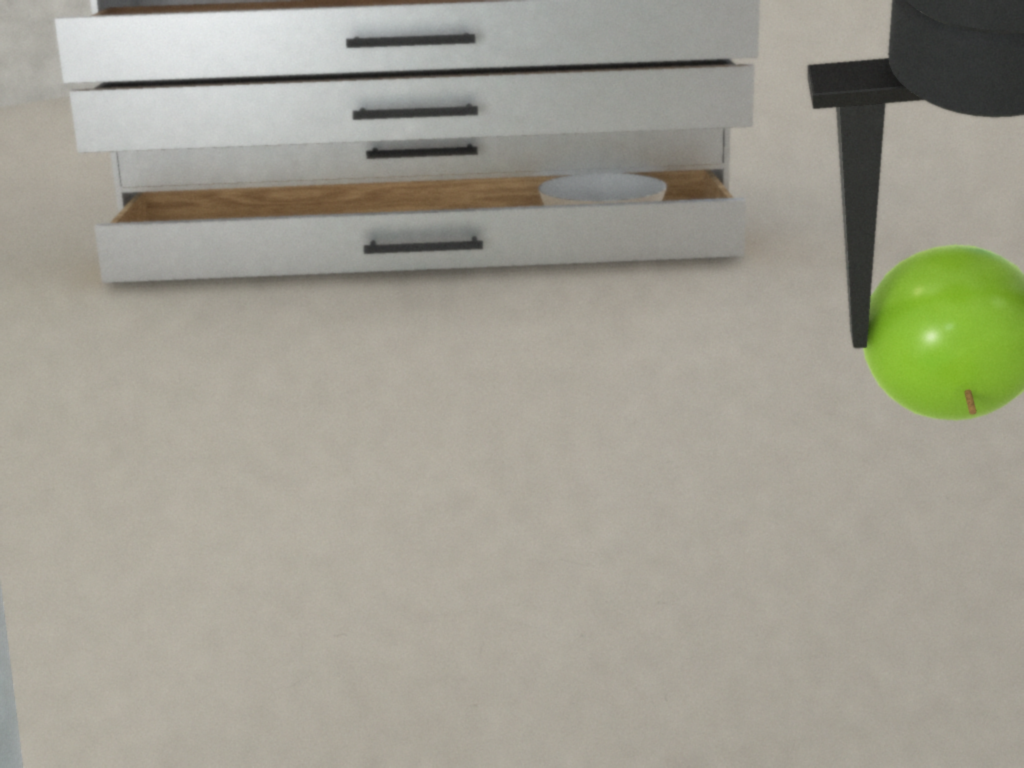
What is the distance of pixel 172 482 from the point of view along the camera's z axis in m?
1.235

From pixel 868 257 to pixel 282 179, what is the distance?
59.69 inches

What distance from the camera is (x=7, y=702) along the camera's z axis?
0.359 metres

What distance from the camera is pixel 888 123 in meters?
2.701

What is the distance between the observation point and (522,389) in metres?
1.423

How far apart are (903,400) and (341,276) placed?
1.356 meters

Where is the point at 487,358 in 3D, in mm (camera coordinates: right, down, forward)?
(-26, -27, 1513)

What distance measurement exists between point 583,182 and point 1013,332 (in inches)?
60.58

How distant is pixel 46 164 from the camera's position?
2.582 m

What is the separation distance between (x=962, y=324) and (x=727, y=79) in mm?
1263

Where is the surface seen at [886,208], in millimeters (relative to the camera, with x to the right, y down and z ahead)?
(548, -257, 2077)

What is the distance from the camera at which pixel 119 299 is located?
1.762m

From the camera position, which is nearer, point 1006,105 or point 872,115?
point 1006,105

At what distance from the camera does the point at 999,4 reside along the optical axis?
396 millimetres

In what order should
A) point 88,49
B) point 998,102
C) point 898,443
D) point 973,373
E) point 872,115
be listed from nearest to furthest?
point 998,102
point 872,115
point 973,373
point 898,443
point 88,49

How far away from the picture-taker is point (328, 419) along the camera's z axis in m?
1.363

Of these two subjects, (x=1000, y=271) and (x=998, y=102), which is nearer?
(x=998, y=102)

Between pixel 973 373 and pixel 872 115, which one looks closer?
pixel 872 115

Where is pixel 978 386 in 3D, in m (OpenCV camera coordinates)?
(0.169, 0.001, 0.512)

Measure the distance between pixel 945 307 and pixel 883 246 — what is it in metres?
1.426

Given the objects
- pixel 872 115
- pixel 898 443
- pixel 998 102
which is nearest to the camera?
pixel 998 102

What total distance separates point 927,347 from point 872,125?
94mm

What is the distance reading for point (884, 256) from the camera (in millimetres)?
1837
